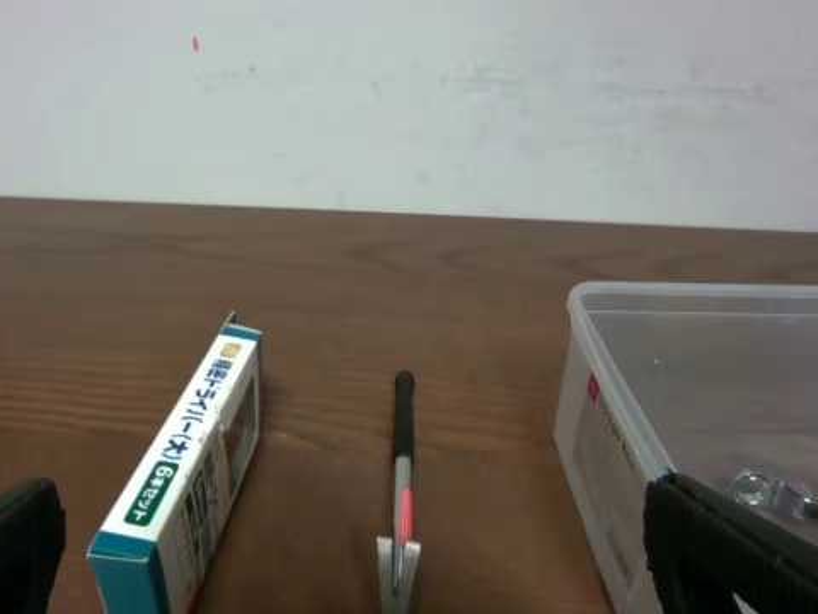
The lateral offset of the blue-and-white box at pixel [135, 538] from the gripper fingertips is 0.037 meters left.
